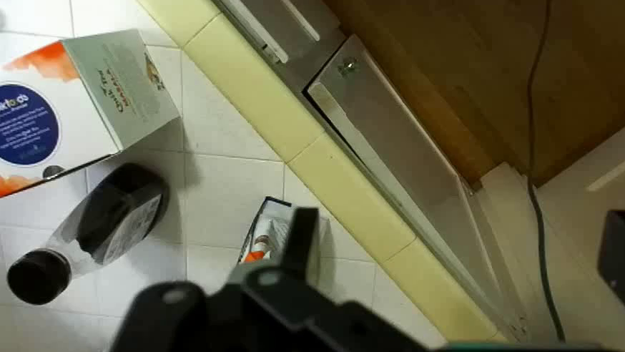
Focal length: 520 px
The distance from the camera to the bottle at pixel <104, 221> is 49.2 cm.
The bottle at pixel <104, 221> and the orange-and-white box at pixel <41, 120> sit about 10.5 cm from each other.
In terms of distance to the camera, between the orange-and-white box at pixel <41, 120> and the point at <568, 245> the larger belongs to the point at <568, 245>.
The vector from the point at <400, 292> to the point at <36, 111> has a length of 40.1 cm.
Taking depth into account, the point at <445, 351> and the point at <568, 245> are 102.0 cm apart.
The direct distance between the point at <253, 155> and the point at <422, 10> works out to 96.9 cm.
The distance from the camera to the point at <445, 351> is 8.7 cm.
Along the camera's viewing axis, the point at <36, 111> is 43.5 cm out.
